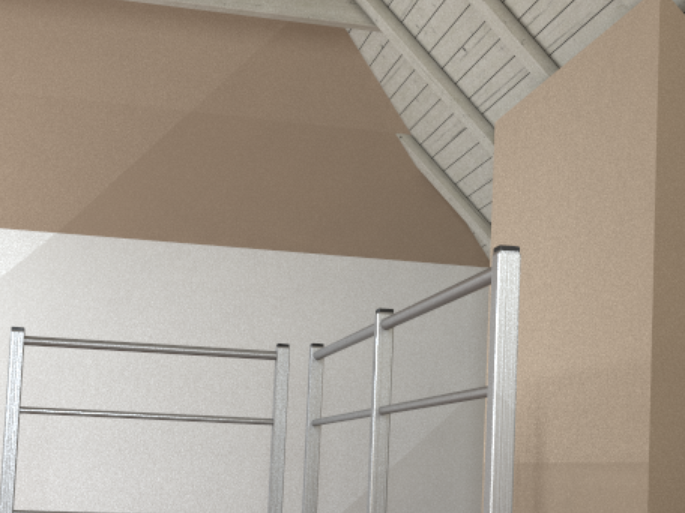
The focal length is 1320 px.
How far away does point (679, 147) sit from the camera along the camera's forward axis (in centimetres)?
273

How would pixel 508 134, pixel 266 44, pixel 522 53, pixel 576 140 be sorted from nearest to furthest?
pixel 576 140 < pixel 522 53 < pixel 508 134 < pixel 266 44

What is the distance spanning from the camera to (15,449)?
10.5 ft

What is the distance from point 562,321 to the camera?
125 inches

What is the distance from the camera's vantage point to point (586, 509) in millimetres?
2923

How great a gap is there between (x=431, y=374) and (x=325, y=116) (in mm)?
1025

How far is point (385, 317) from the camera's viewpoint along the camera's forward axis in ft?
8.46

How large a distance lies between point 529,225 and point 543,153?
0.20 metres

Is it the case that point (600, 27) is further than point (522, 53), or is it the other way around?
point (522, 53)

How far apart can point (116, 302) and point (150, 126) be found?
2.06ft

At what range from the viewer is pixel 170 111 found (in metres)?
4.52

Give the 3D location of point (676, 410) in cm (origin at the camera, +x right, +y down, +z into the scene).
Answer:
(68, 31, 265)

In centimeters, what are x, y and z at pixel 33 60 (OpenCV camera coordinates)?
(-98, -62, 438)

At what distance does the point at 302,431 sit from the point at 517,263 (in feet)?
9.79

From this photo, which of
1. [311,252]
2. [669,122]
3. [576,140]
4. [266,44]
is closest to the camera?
[669,122]

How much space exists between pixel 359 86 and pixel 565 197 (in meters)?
1.47

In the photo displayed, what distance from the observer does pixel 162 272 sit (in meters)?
4.72

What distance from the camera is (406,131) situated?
4.65 metres

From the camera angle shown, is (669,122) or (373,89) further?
(373,89)

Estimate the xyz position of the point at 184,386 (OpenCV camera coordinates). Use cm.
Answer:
(-56, 46, 467)

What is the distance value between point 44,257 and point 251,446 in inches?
38.2

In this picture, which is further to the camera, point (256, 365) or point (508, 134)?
point (256, 365)

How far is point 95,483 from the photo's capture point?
4563 millimetres
